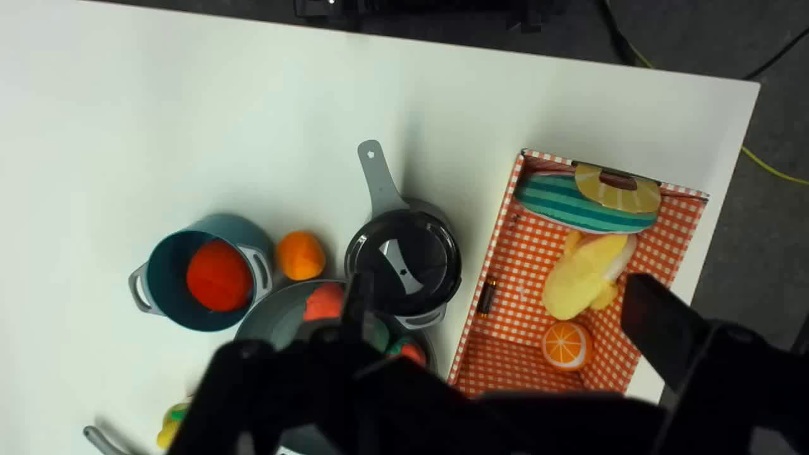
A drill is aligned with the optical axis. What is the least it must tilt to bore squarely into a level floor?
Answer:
17°
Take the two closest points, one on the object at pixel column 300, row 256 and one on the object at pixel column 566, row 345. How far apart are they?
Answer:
10 in
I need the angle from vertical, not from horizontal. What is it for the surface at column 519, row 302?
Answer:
89°
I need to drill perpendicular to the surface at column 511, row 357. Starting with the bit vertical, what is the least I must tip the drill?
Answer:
73°
